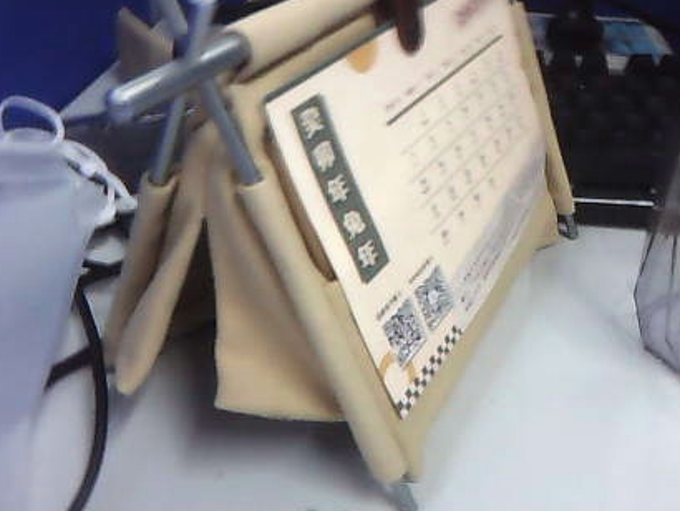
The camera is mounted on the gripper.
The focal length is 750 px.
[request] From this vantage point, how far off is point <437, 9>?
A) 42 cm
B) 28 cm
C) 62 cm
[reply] B
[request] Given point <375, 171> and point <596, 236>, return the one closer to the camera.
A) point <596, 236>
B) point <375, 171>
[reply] B
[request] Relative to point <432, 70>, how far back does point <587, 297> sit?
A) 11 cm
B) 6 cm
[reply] B
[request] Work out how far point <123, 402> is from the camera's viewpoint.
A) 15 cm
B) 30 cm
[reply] B
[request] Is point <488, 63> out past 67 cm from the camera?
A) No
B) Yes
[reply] A
